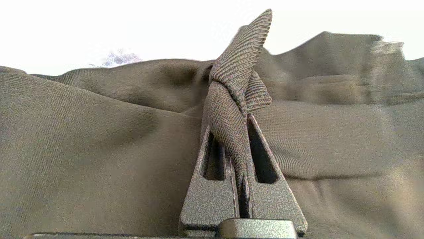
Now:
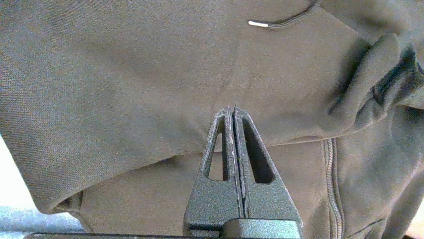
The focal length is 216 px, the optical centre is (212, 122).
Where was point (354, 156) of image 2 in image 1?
out of view
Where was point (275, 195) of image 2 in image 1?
on the gripper
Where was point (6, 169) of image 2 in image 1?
out of view
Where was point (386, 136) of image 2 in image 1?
out of view
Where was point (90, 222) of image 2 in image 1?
out of view
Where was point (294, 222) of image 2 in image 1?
on the gripper
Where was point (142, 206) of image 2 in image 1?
out of view
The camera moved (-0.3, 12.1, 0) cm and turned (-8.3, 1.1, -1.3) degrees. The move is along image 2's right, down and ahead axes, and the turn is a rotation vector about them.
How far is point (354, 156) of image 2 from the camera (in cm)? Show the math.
Match in image 1: out of view, so can't triangulate
Depth by eye ≈ 27.6 cm
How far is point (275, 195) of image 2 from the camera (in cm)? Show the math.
Match in image 1: it moves with the camera, so can't triangulate
Depth by eye ≈ 7.8 cm
